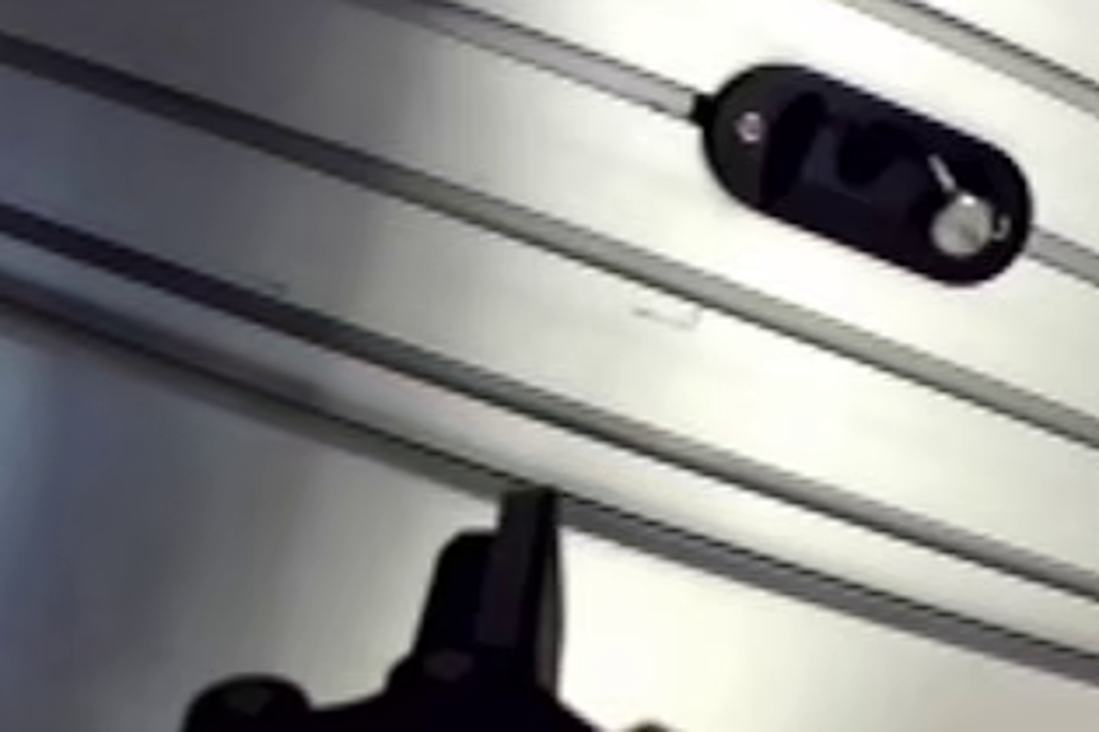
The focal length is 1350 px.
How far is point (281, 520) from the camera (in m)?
0.397
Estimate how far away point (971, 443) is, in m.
0.425
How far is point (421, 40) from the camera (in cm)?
37.9
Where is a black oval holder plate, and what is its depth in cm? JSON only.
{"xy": [820, 152], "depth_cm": 36.7}
